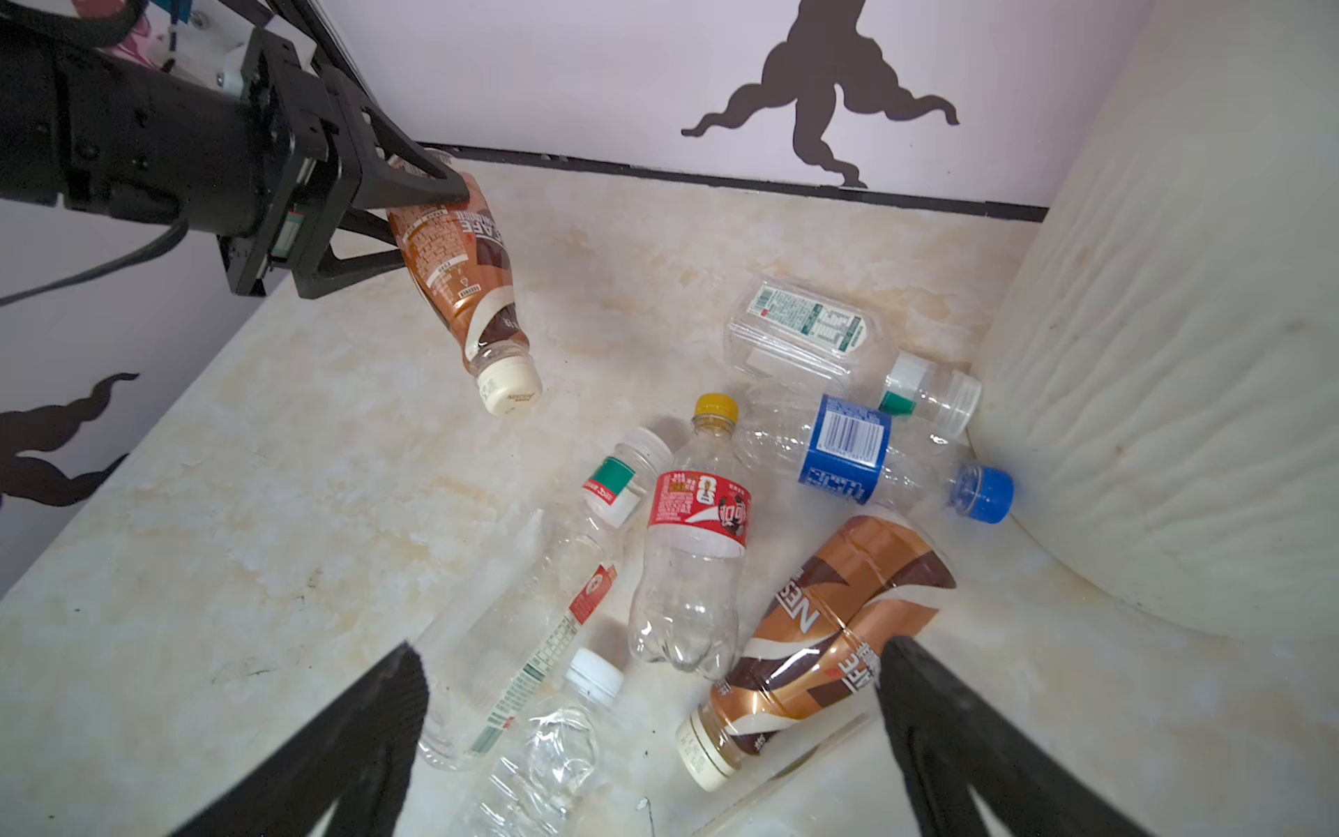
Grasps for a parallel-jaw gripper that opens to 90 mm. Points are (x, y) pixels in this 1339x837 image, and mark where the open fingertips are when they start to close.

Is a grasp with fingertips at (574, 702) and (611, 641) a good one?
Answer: Yes

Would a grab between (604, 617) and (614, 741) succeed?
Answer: Yes

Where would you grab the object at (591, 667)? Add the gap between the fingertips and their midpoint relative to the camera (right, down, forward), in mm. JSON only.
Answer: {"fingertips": [[585, 715], [615, 639]], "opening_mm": 41, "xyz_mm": [-30, 159, 286]}

